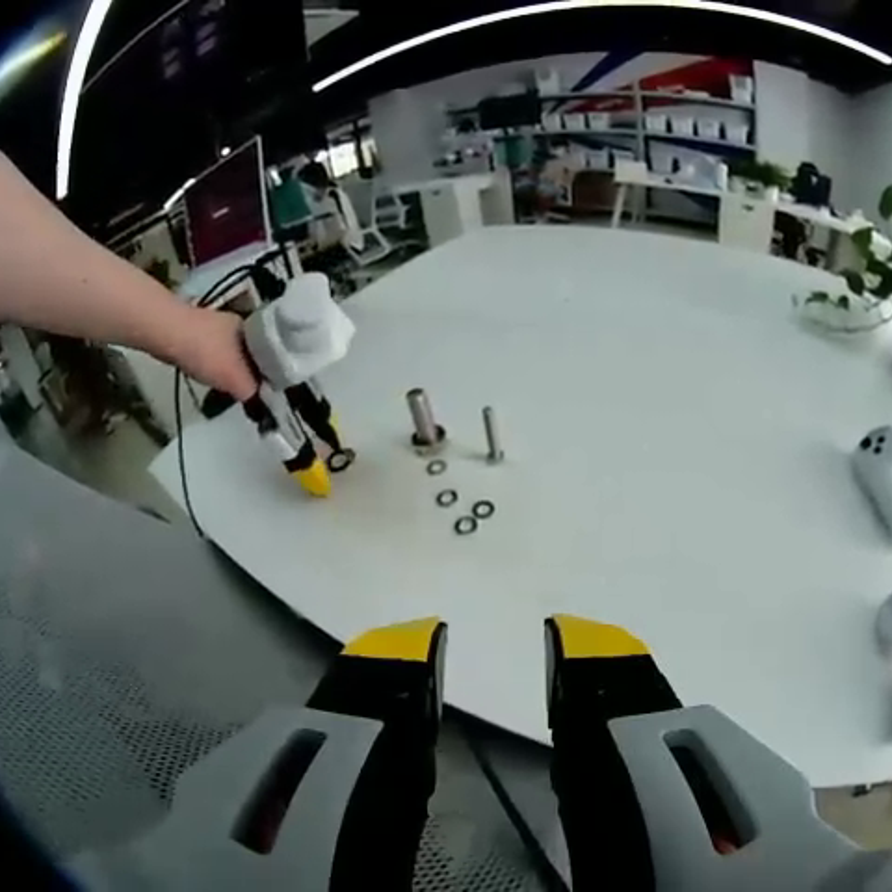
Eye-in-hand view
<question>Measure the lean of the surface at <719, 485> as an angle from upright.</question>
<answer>90°.</answer>
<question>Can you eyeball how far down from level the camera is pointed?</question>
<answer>41°.</answer>
